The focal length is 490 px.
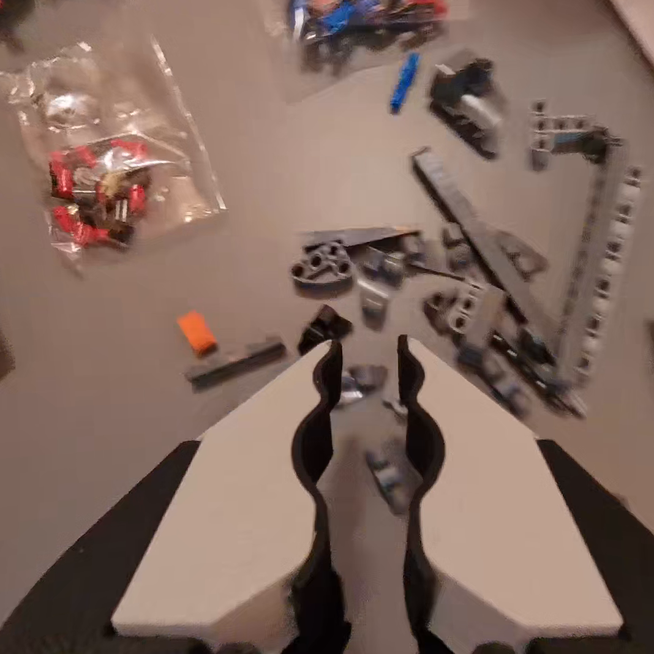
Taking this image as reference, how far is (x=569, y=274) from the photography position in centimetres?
19.5

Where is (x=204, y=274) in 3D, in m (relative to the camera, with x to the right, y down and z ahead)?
(-0.048, -0.019, 0.215)

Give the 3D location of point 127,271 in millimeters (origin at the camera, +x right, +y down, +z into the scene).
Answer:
(-81, -20, 219)

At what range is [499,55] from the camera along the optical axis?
0.735 ft

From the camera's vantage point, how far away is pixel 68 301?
219mm

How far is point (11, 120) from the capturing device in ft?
0.796

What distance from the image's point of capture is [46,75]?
0.769ft

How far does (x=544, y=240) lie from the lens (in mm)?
200

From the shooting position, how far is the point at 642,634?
0.177 ft

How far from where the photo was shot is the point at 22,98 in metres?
0.233

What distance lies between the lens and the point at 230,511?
0.077m

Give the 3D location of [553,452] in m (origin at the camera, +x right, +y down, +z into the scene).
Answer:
(0.043, 0.024, 0.086)

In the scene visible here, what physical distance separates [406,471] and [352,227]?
4.03 inches
